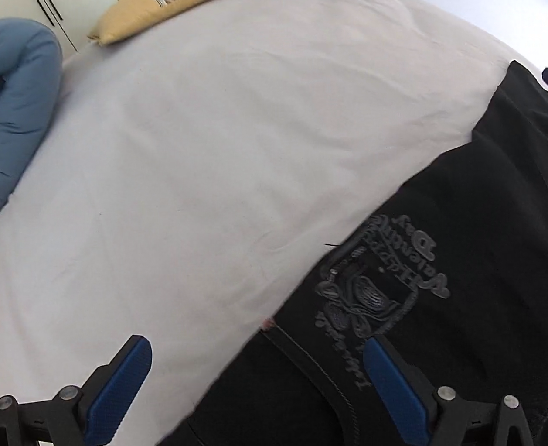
1. How far off is the spot at pixel (115, 254) from whoever took this picture? (in centimetres)
I'd estimate 25.9 cm.
2. Under 48 cm from the camera, the spot at pixel (217, 107)?
yes
3. What's the camera's distance to the spot at pixel (329, 235)? (in centimetres)
The spot at pixel (329, 235) sits about 23.7 cm away.
4. What is the direct line distance between the spot at pixel (148, 153) and the spot at pixel (115, 254)? (in centimetres)
14.1 cm
5. Measure how much further back the spot at pixel (148, 153) is relative to the spot at pixel (298, 418). (in centimetres)
I'd say 16.2 cm.
6. What is the depth value of the spot at pixel (413, 296)? (in centimetres)
Looks like 18.3 cm.
